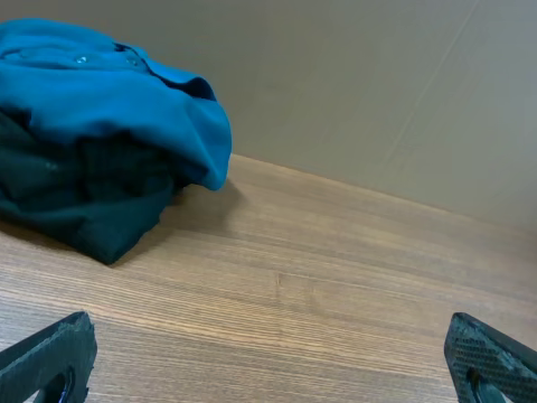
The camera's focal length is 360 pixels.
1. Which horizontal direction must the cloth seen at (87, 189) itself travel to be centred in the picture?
Right.
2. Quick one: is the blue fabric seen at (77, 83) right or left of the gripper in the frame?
Left.
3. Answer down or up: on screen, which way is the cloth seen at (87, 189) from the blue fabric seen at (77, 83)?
Down.
